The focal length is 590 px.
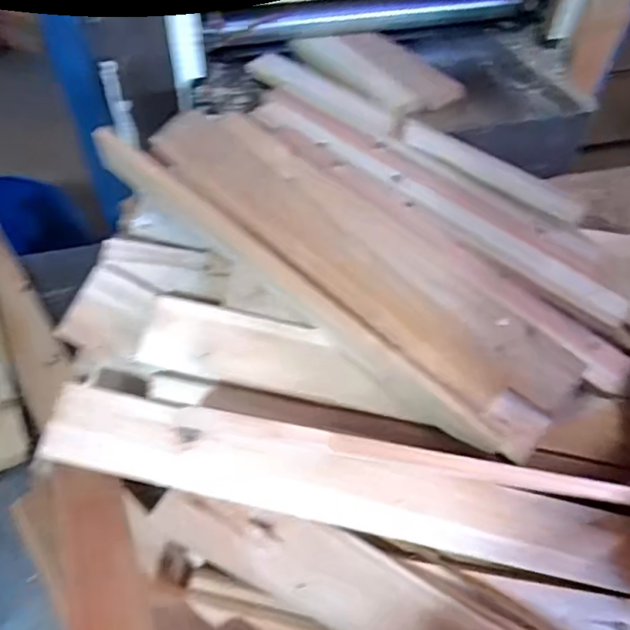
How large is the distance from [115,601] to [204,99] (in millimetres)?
627

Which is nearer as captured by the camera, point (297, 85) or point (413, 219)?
point (413, 219)

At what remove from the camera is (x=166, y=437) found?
20.95 inches

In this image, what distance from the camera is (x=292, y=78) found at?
0.83 metres

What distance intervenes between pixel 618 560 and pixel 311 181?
48.5 centimetres

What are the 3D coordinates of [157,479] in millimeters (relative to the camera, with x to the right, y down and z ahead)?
(-143, 148, 531)

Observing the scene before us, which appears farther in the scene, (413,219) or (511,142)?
(511,142)

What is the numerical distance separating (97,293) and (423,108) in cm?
51.1

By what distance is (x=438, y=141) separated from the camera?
760 millimetres

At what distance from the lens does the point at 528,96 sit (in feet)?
2.77

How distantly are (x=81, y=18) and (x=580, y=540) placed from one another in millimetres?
807

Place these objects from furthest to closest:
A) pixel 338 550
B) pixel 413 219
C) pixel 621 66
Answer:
1. pixel 621 66
2. pixel 413 219
3. pixel 338 550

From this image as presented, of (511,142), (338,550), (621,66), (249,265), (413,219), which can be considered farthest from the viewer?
(621,66)

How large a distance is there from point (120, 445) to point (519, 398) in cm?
37.0

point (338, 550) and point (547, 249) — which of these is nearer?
point (338, 550)

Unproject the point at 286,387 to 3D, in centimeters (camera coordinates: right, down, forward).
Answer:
(-2.8, 7.1, 57.4)

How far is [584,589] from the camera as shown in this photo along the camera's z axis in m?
0.55

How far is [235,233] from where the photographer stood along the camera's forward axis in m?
0.59

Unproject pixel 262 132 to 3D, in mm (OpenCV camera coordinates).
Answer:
(-58, -202, 648)

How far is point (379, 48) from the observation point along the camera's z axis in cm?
86.8

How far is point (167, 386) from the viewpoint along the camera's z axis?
0.55 meters

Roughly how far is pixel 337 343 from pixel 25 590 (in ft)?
1.50

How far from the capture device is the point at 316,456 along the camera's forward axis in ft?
1.77
